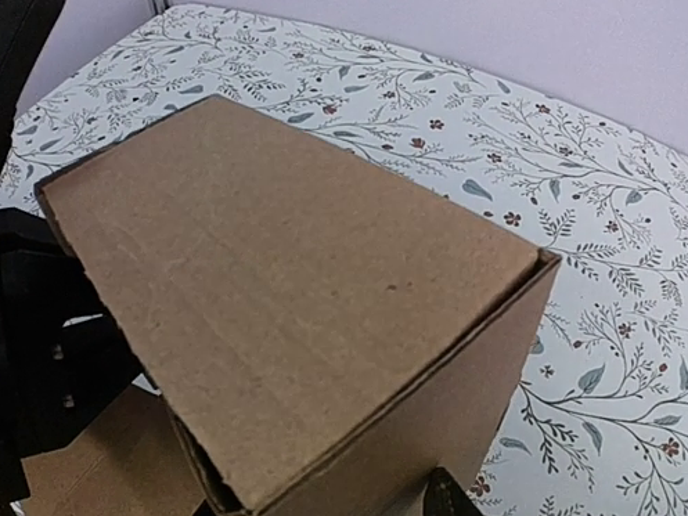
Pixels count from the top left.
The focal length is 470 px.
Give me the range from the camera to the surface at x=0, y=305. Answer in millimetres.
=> 90
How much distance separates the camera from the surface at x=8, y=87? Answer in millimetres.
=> 76
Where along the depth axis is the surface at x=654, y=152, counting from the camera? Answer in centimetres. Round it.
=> 48
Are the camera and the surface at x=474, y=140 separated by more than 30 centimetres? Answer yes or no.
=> Yes.
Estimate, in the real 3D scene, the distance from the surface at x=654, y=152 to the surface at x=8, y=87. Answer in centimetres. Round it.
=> 61
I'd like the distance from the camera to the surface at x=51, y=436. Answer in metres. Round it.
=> 0.11
